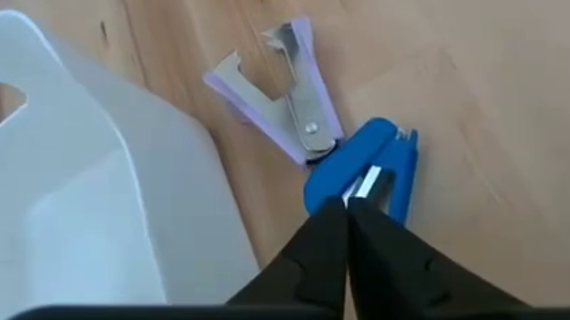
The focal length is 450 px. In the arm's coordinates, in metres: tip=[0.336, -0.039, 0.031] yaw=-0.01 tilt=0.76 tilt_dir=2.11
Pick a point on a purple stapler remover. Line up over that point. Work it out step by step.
Purple stapler remover: at (295, 118)
Going straight down, the gripper lands at: (393, 227)
Offset right in the image ≈ -0.028 m
Offset up in the image ≈ 0.038 m
Image right, in the arm's axes = (cos(yaw), sin(yaw)) = (cos(-0.01), sin(-0.01)) = (1.000, -0.010)
Image up, in the arm's axes = (-sin(yaw), cos(yaw)) = (0.010, 1.000)
Move = offset right × image right + offset up × image up = -0.028 × (1.000, -0.010) + 0.038 × (0.010, 1.000) = (-0.028, 0.038) m
New position = tip + move = (0.336, -0.039) + (-0.028, 0.038) = (0.308, -0.001) m
Distance to move = √((-0.028)² + 0.038²) = 0.047 m
Lined up before moving (within 0.02 m)? 0.047 ≥ 0.02, so no
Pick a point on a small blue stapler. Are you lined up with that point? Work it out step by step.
Small blue stapler: at (368, 168)
Going straight down, the gripper lands at: (393, 227)
Offset right in the image ≈ -0.005 m
Offset up in the image ≈ 0.019 m
Image right, in the arm's axes = (cos(yaw), sin(yaw)) = (cos(-0.01), sin(-0.01)) = (1.000, -0.010)
Image up, in the arm's axes = (-sin(yaw), cos(yaw)) = (0.010, 1.000)
Move = offset right × image right + offset up × image up = -0.005 × (1.000, -0.010) + 0.019 × (0.010, 1.000) = (-0.005, 0.019) m
New position = tip + move = (0.336, -0.039) + (-0.005, 0.019) = (0.331, -0.020) m
Distance to move = √((-0.005)² + 0.019²) = 0.01965 m
Lined up (within 0.02 m)? 0.01965 < 0.02, so yes
